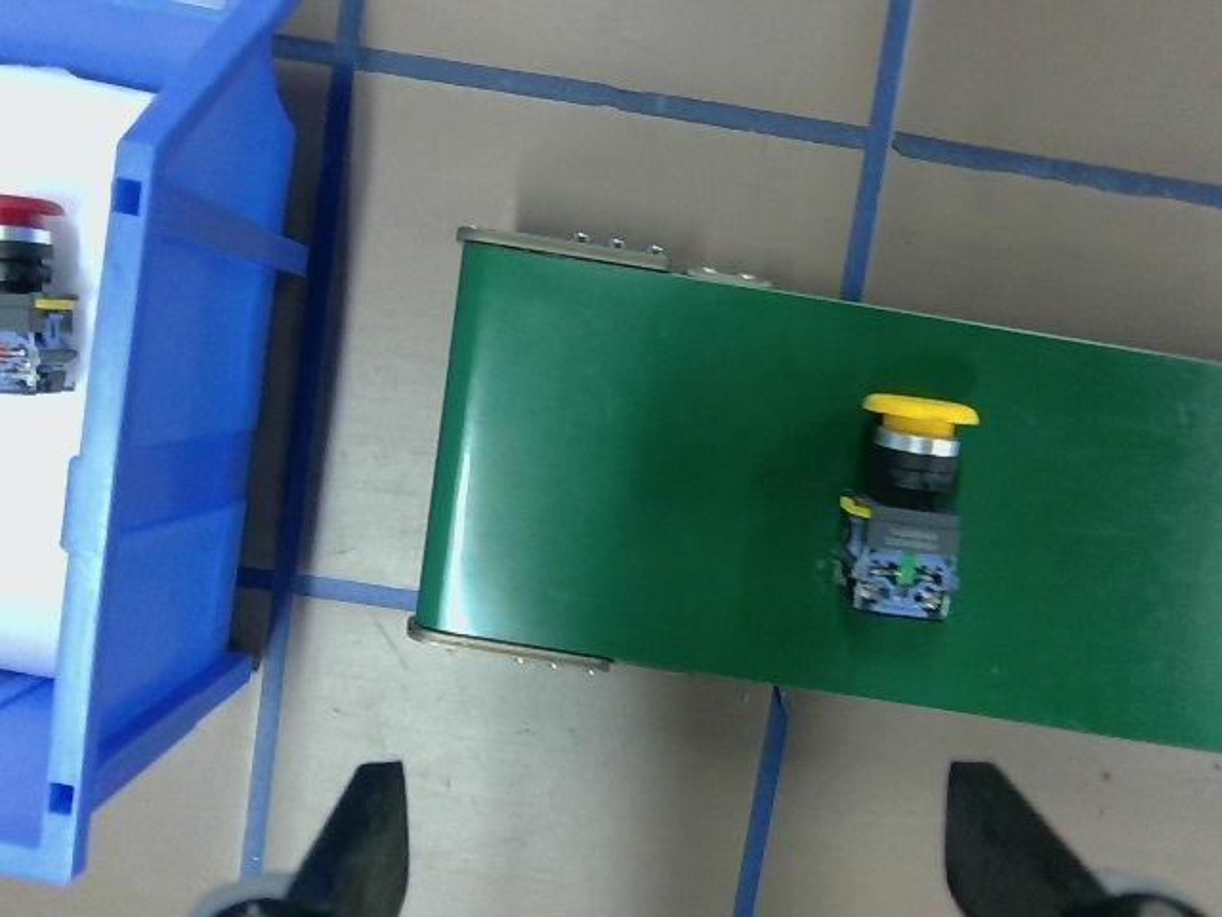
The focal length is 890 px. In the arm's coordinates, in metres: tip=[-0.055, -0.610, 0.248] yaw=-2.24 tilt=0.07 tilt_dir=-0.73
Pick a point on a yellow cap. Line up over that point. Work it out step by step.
Yellow cap: pixel (909, 415)
Spot straight below the gripper: (650, 587)
Offset right in the picture ~ 0.094 m
Offset up in the picture ~ 0.065 m
Picture right, in the arm's axes = (cos(yaw), sin(yaw)) = (cos(-2.24), sin(-2.24)) = (-0.620, -0.784)
Picture up, in the arm's axes = (-sin(yaw), cos(yaw)) = (0.784, -0.620)
Move = offset right * picture right + offset up * picture up = 0.094 * (-0.620, -0.784) + 0.065 * (0.784, -0.620) = (-0.007, -0.114) m
Goal = tip + move = (-0.055, -0.610) + (-0.007, -0.114) = (-0.062, -0.724) m
Distance to move = sqrt((-0.007)**2 + (-0.114)**2) = 0.114 m
Lined up before the move (within 0.02 m)? 0.114 >= 0.02, so no
